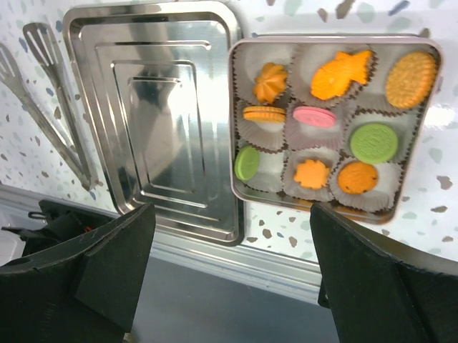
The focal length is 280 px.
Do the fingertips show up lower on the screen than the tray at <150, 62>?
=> yes
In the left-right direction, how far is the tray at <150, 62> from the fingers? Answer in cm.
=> 10.8 cm to the left
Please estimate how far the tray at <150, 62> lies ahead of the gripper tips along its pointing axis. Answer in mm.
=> 264 mm
